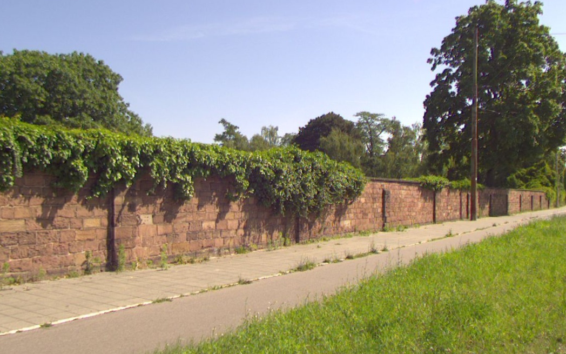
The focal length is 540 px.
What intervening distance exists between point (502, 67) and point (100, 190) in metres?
36.0

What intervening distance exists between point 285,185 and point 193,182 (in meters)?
3.03

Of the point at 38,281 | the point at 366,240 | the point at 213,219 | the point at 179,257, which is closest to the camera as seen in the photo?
the point at 38,281

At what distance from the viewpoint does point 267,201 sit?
1392cm

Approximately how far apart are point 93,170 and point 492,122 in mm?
33820

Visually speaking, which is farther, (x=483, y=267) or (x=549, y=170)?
(x=549, y=170)

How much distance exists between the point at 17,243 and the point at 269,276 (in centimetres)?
425

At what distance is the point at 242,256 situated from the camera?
479 inches

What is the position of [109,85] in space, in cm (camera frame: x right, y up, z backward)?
(-1896, 965, -5763)

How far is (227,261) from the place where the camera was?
36.8 ft

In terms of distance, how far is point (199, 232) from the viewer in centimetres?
1206

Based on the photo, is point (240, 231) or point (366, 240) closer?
point (240, 231)

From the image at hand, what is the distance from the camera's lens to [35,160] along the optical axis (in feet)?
26.7

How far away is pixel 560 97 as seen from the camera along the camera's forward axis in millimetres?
41154

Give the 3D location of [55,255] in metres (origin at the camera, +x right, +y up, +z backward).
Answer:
(-3.86, -1.28, -8.77)

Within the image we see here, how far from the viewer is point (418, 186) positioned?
2530 centimetres

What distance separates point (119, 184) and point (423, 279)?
18.8ft

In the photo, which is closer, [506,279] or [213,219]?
[506,279]

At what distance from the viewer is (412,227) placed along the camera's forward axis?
23728 millimetres

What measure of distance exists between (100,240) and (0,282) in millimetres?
2077

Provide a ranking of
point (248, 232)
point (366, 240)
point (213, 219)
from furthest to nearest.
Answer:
point (366, 240), point (248, 232), point (213, 219)

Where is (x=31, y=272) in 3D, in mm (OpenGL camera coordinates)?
(-4114, -1493, -8393)

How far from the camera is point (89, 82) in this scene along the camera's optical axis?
183 feet
